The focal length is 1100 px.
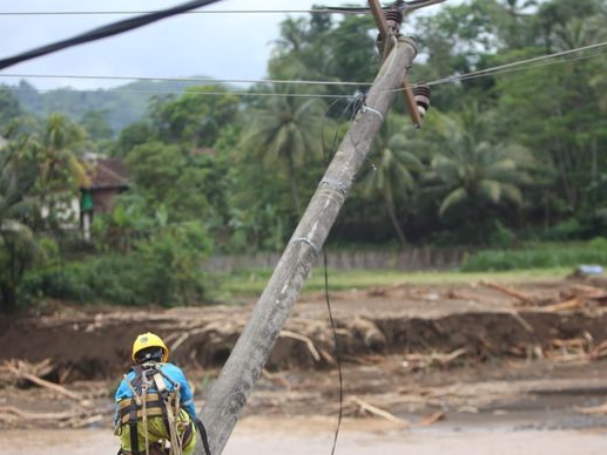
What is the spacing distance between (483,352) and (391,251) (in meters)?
33.7

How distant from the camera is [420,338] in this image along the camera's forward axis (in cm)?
3333

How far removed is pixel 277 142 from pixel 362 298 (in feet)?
86.6

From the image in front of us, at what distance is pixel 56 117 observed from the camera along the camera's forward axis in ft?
154

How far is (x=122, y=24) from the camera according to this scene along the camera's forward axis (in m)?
6.16

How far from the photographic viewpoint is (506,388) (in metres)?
29.0

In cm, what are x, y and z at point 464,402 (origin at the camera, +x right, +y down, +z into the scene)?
(395, 431, 2702)

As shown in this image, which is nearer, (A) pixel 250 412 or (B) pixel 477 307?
(A) pixel 250 412

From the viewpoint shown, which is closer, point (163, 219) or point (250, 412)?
point (250, 412)

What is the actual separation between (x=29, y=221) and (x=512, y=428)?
1848 cm

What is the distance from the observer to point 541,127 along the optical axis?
220 feet

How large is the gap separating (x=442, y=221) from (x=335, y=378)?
128 ft

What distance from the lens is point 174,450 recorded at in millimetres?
6629

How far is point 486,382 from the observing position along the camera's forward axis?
30.1 meters

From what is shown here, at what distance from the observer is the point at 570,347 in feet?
110

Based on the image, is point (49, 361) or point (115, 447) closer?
point (115, 447)

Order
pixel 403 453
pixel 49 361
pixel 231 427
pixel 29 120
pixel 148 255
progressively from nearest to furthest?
pixel 231 427 < pixel 403 453 < pixel 49 361 < pixel 148 255 < pixel 29 120

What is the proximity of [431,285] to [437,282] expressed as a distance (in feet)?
5.51

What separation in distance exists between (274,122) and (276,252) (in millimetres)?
8544

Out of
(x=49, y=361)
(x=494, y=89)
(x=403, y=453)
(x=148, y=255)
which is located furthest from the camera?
(x=494, y=89)

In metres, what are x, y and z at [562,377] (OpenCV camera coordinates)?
(7.26, 4.19, 30.76)

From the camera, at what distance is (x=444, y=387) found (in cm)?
2936

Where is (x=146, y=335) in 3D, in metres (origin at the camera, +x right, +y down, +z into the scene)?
(-1.00, 0.69, 7.02)
